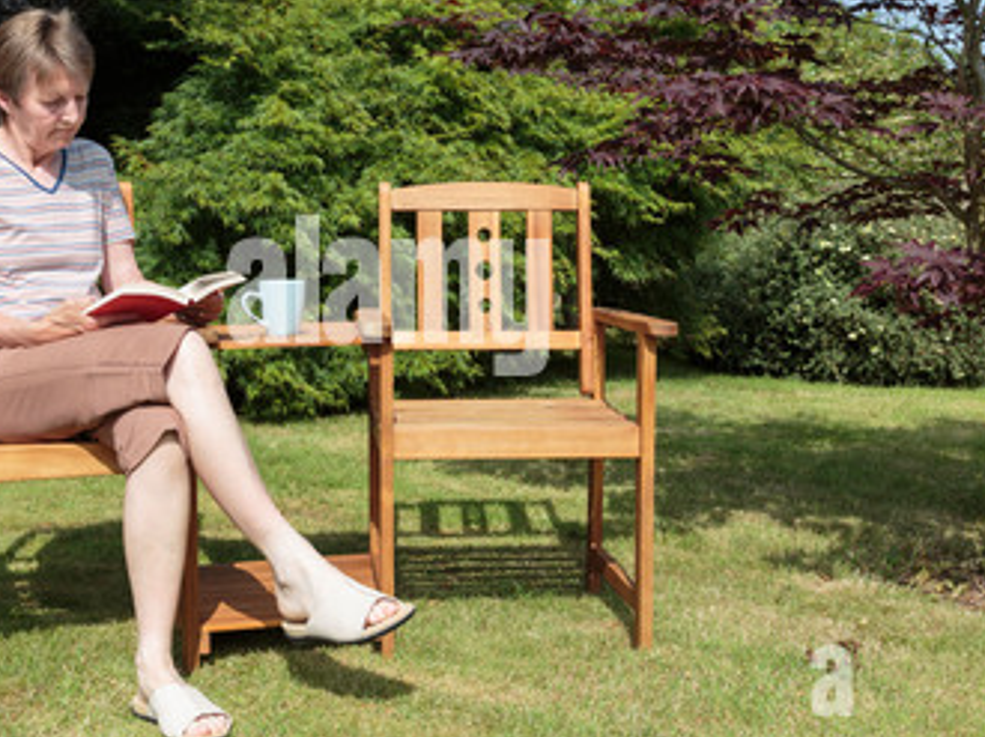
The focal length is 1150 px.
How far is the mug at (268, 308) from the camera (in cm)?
287.3
